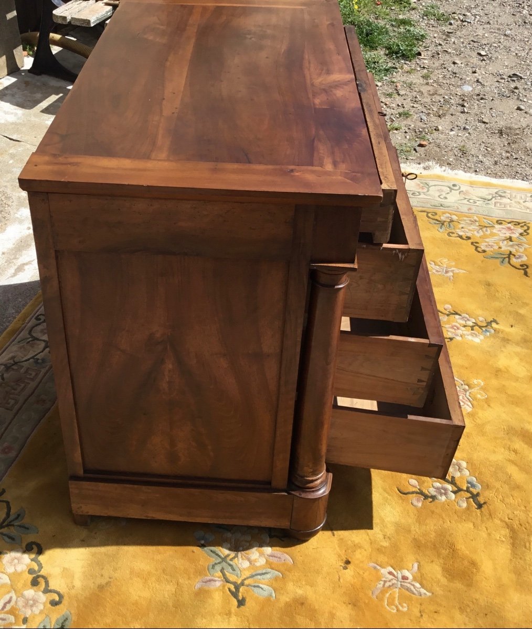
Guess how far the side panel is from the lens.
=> 2.05 m
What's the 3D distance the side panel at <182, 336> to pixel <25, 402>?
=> 0.78 m
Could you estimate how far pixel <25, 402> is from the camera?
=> 2.65 m
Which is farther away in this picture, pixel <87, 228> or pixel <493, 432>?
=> Pixel <493, 432>
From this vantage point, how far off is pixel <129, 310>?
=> 2.01 m
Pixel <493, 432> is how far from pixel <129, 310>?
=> 1.12 m
